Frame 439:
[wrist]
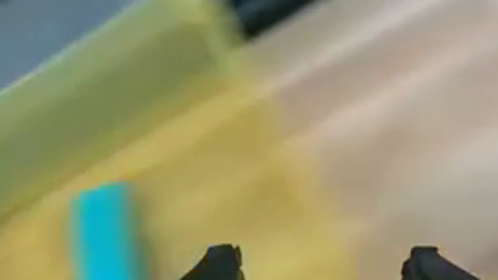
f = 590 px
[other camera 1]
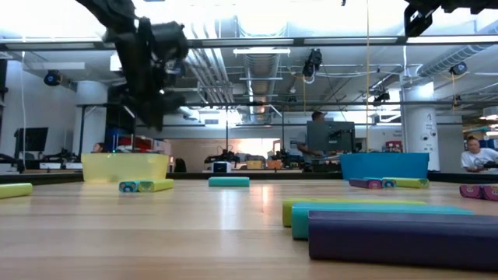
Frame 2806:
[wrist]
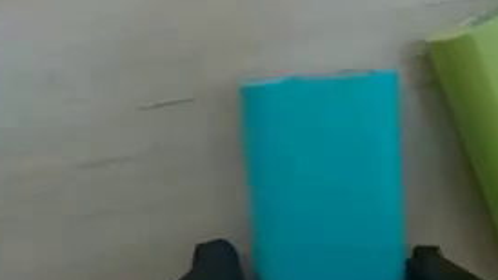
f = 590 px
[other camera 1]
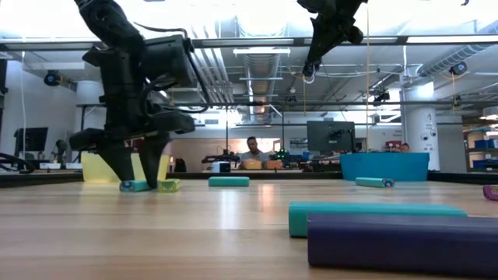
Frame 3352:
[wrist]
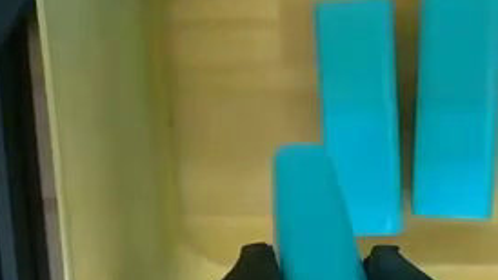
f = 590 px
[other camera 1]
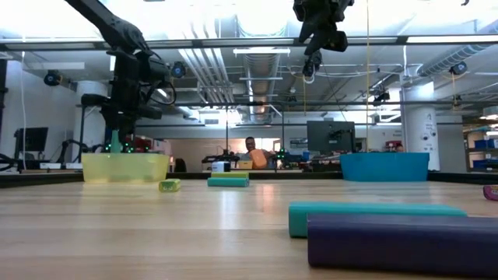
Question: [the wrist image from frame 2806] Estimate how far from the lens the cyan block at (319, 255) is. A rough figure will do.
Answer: 87 millimetres

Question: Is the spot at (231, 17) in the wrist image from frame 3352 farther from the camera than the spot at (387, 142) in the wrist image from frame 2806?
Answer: yes

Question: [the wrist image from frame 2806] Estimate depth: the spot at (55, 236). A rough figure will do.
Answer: 100 millimetres

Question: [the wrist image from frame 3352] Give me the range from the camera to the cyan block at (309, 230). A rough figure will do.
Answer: 102 millimetres

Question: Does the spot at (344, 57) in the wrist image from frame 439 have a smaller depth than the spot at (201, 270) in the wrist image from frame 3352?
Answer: no

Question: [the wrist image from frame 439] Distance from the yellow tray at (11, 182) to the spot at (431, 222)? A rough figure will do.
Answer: 189 millimetres

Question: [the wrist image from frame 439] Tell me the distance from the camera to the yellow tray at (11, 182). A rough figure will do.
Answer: 277 millimetres

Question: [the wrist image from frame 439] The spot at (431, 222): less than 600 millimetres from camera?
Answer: yes

